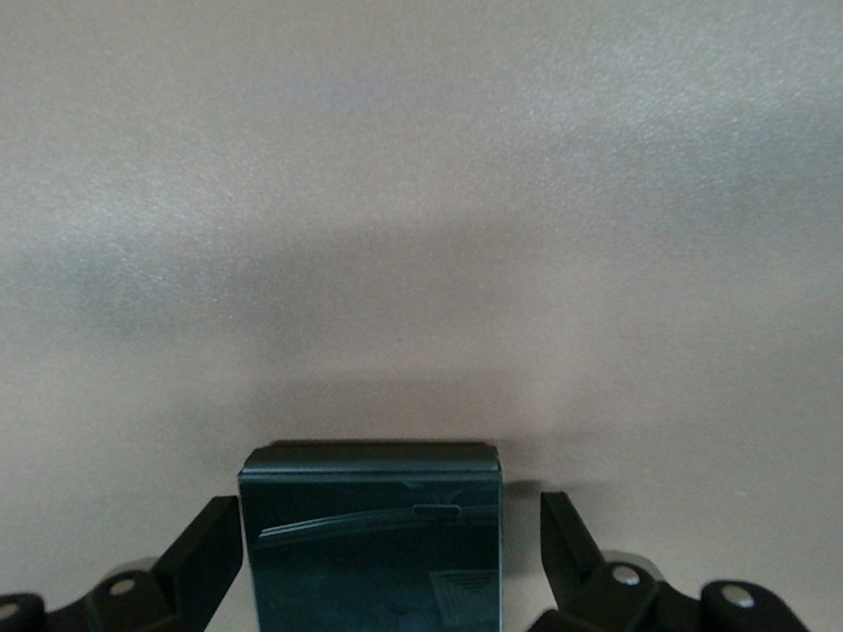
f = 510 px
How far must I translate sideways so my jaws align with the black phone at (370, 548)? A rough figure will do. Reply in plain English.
That's 4 mm to the left.
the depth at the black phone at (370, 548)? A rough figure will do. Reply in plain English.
Depth: 132 mm.
